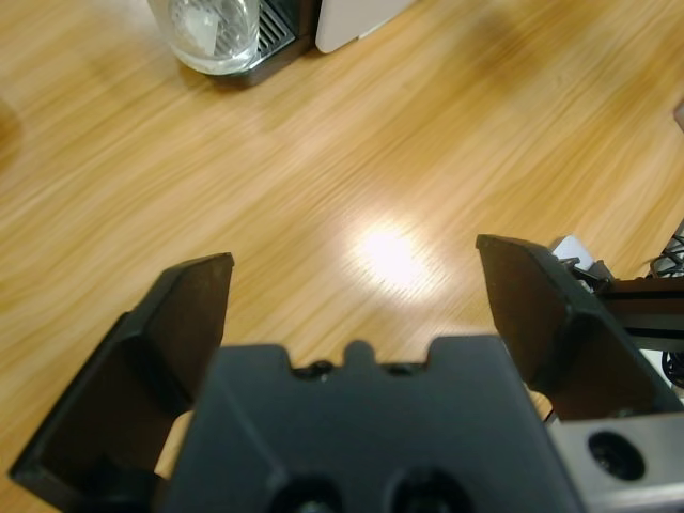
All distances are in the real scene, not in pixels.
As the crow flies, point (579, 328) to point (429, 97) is 29.0 cm.
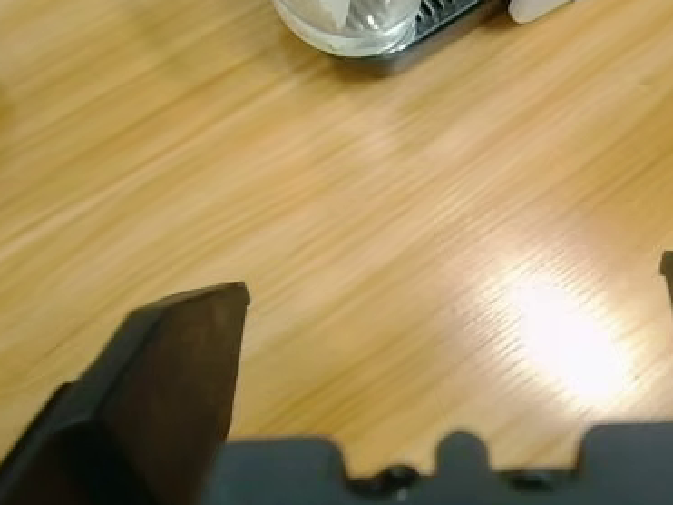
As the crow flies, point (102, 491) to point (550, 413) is 21.6 cm.
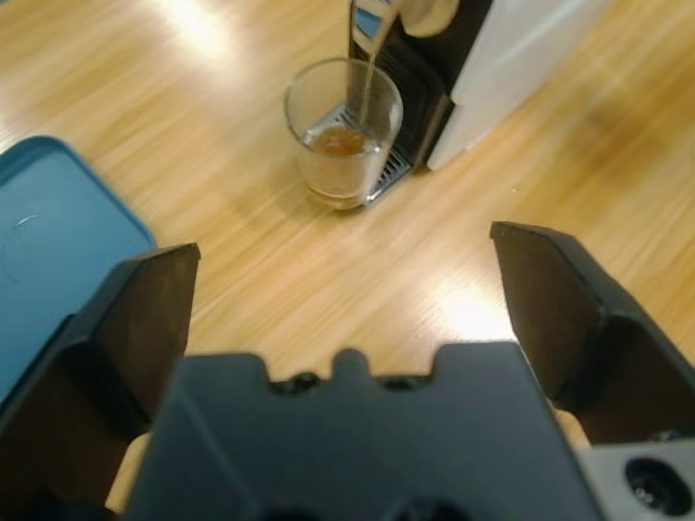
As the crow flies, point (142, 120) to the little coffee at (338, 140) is 18.6 cm.
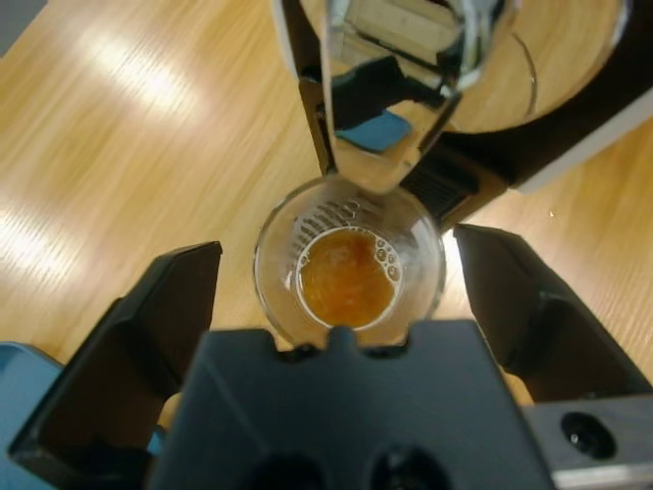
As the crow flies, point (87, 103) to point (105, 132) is 3.3 cm.
